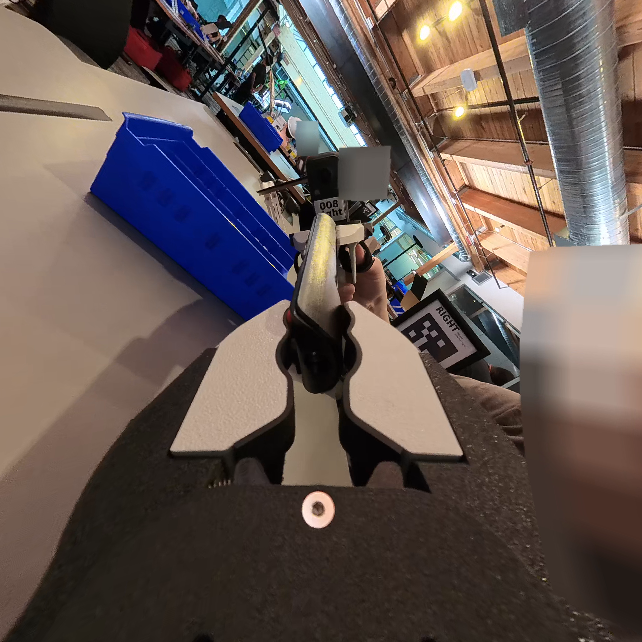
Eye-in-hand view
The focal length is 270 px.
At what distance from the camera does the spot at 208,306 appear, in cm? 37.3 centimeters
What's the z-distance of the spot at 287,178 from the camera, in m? 1.765 meters
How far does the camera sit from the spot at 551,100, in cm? 204.6 centimeters
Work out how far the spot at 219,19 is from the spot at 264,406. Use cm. 630.5 centimeters
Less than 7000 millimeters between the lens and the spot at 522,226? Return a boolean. true
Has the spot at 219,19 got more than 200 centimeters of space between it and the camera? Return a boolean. true
